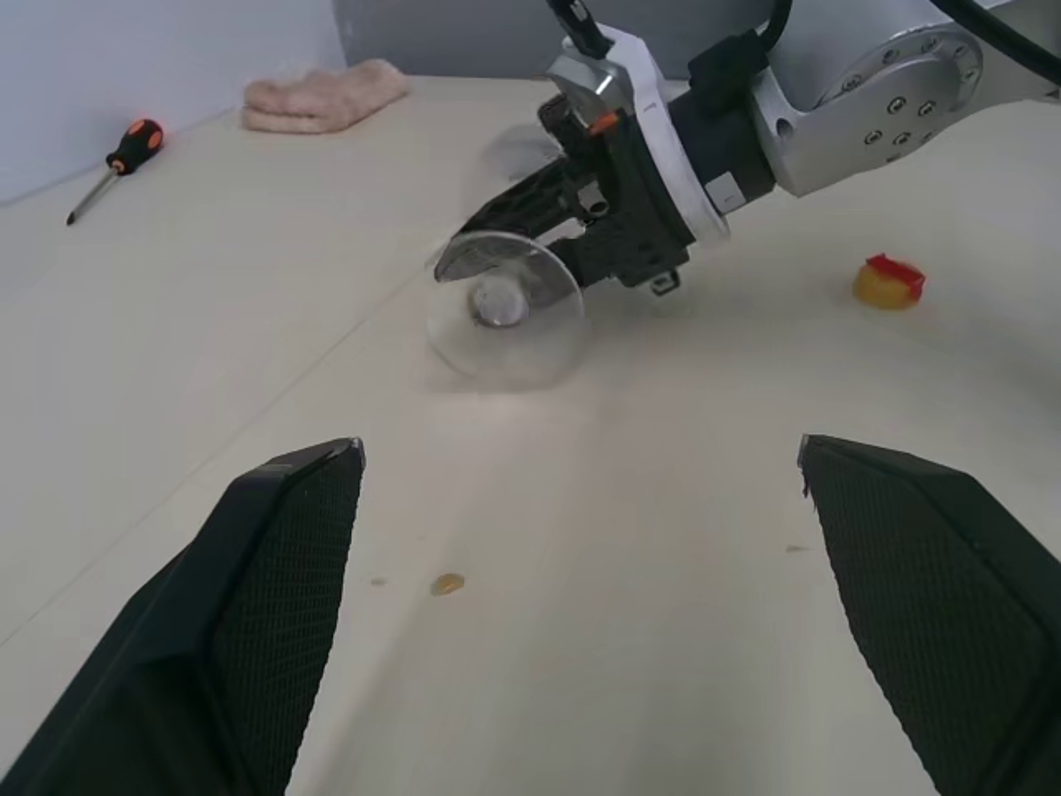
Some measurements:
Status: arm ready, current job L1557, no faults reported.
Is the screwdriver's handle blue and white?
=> No, it's black and orange.
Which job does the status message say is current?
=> The current job is L1557.
Camera distance of the red-and-yellow cap at (891, 279)?
=> I'd say 12.2 inches.
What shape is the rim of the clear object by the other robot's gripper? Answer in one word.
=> Round
Estimate the red-and-yellow cap at (891, 279)'s real width, not how big it looks in the image.
=> Looks like 1.2 inches.
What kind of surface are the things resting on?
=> They are resting on a flat, off-white tabletop with a few small stains.
